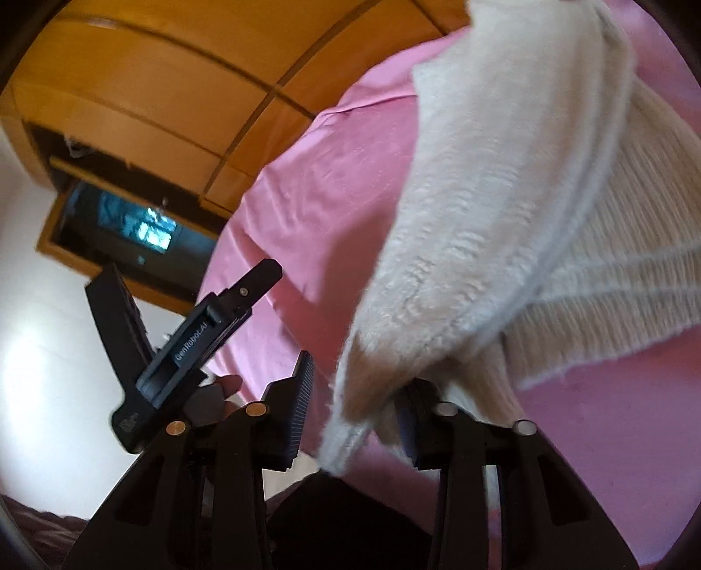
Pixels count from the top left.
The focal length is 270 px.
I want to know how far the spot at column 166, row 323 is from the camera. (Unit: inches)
73.4 in
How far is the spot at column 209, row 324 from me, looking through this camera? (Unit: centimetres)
16.7 cm
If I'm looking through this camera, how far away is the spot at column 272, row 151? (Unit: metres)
0.760 m
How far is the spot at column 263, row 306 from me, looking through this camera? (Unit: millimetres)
435 mm
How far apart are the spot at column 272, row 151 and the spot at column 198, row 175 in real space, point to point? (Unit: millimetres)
407 mm
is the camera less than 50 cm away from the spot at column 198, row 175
no
